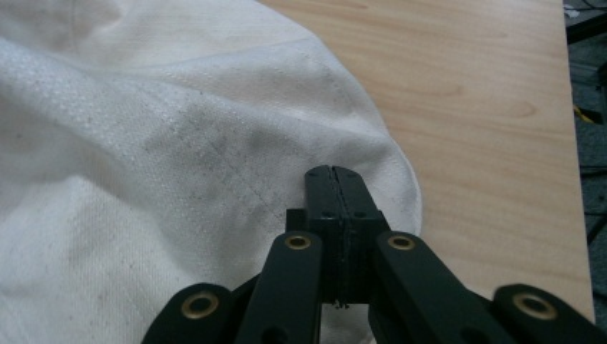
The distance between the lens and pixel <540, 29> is 21.5 centimeters.
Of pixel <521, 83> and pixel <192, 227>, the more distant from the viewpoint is pixel <521, 83>.
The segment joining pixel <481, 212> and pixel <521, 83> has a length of 9.8 centimeters.
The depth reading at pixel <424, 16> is 22.2 centimeters.
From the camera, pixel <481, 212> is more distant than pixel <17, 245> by 3.6 centimeters.
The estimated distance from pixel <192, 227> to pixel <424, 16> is 21.2 centimeters.
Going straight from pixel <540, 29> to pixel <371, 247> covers 23.3 centimeters.
